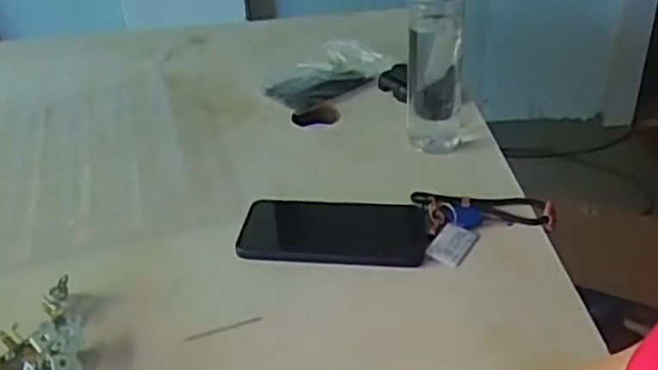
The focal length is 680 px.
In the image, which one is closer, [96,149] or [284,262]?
[284,262]

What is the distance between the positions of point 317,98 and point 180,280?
348 mm

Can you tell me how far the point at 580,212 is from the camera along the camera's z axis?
1.191 m

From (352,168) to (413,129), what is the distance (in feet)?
0.266

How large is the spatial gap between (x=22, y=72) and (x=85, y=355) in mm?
537

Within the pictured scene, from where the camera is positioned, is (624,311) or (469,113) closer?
(469,113)

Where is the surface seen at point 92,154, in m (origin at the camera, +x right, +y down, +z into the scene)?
(-0.262, -0.034, 0.758)

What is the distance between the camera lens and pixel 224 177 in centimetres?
76.6

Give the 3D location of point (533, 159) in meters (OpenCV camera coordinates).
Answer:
(0.701, -0.087, 2.341)

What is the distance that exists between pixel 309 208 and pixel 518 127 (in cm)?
204.8

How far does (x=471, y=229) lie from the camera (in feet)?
2.029

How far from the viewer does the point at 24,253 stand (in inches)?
24.62

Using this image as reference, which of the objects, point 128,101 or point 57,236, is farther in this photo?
point 128,101

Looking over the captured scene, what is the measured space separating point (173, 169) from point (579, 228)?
747 mm

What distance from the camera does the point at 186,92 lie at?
883 mm

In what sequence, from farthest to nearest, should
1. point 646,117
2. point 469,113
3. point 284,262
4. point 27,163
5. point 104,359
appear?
point 646,117 > point 469,113 > point 27,163 > point 284,262 > point 104,359

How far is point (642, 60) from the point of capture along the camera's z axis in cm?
225.0

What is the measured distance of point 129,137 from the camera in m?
0.767

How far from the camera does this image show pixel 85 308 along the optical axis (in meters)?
0.565

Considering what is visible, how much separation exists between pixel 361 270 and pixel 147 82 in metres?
0.448

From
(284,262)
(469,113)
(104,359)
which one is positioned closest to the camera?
(104,359)

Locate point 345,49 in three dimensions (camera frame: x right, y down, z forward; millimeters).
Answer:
(23, -186, 939)

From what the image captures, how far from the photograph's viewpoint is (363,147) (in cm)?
77.1
